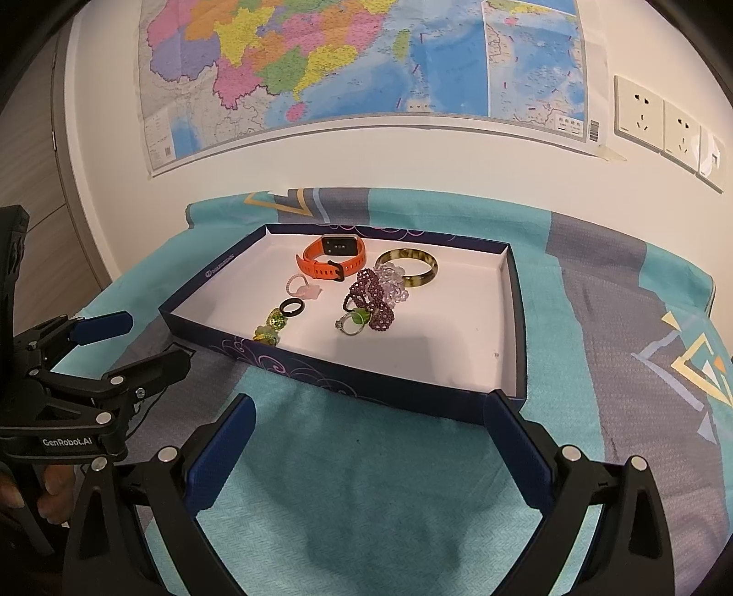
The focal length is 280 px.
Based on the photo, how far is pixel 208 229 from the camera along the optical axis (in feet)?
1.550

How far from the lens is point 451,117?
0.280 meters

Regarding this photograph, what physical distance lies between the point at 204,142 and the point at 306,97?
258 millimetres

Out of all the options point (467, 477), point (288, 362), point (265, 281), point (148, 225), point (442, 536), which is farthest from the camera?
point (148, 225)

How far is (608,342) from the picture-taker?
0.577ft

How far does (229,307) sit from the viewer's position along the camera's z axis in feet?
0.831

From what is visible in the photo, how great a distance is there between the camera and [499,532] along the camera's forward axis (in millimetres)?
97

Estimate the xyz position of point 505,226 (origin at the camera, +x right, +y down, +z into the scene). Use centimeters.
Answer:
(18.0, -11.8, 32.3)

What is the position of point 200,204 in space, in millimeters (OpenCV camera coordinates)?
(-359, -243, 491)

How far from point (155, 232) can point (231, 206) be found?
0.435 metres

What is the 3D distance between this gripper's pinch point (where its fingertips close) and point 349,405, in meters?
0.044

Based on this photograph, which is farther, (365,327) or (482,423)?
(365,327)

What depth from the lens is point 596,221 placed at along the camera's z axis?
276 mm

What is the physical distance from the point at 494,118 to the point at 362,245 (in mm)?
240

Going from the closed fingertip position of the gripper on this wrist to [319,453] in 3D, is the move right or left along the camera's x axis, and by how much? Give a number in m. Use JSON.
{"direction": "left", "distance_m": 0.028}

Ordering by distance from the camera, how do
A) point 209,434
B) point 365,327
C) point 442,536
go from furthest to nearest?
point 365,327
point 442,536
point 209,434

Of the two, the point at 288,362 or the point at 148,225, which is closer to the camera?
the point at 288,362

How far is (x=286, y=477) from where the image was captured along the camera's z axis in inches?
5.23

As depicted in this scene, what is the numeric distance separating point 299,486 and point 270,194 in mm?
444

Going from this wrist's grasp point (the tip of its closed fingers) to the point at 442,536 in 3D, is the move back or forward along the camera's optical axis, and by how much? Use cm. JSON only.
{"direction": "back", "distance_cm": 2.7}

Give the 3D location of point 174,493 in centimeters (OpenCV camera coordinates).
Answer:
(-4.7, 4.3, 4.7)

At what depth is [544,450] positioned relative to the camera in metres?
0.064

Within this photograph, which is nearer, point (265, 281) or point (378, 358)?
point (378, 358)

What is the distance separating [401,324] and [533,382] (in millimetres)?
109

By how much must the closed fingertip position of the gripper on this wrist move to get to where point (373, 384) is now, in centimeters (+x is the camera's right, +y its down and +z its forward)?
(0.2, 0.1, 2.4)

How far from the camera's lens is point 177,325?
210 mm

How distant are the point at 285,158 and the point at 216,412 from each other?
0.400 m
